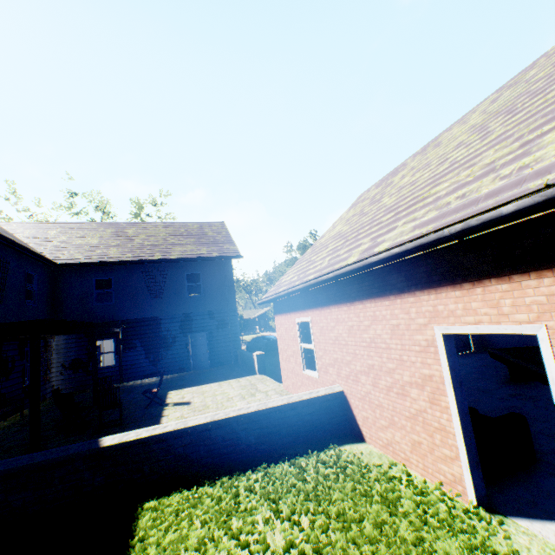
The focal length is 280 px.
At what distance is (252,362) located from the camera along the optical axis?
46.0ft

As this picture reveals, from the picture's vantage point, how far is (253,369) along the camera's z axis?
14.0 meters

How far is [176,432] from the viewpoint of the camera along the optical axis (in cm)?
495

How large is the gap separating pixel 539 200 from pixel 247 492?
16.5 feet

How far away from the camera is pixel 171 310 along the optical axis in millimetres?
16984

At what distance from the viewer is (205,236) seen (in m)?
21.0

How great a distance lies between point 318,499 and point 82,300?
16.6 meters

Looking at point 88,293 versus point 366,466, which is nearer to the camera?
point 366,466

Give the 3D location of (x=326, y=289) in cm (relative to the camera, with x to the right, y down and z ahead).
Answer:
(115, 27, 650)

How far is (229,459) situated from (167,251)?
1515cm

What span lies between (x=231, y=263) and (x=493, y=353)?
47.6 feet

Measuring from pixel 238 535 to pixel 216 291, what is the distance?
15.3 m

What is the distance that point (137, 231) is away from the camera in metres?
20.5

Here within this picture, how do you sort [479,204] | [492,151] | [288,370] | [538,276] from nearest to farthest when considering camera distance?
[538,276], [479,204], [492,151], [288,370]

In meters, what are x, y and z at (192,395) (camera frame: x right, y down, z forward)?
(-3.24, 4.49, 10.52)

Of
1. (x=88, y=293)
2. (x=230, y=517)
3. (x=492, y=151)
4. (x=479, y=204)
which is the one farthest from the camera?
(x=88, y=293)

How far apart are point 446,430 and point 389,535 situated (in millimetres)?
1451

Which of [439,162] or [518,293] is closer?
[518,293]

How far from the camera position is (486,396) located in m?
7.10

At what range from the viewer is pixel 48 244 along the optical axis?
1723 cm

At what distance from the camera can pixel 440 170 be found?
5.39m

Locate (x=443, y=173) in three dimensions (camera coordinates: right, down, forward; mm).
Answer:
(3025, -1903, 5055)

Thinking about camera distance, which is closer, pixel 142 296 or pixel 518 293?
pixel 518 293
